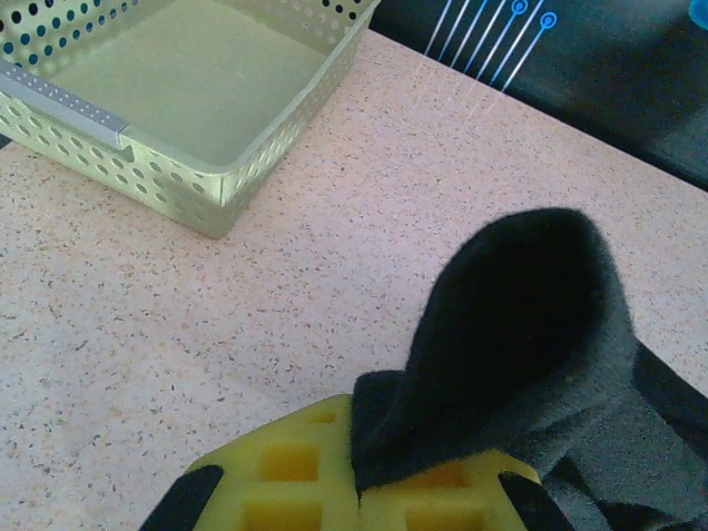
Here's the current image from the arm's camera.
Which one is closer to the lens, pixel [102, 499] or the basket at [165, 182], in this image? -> pixel [102, 499]
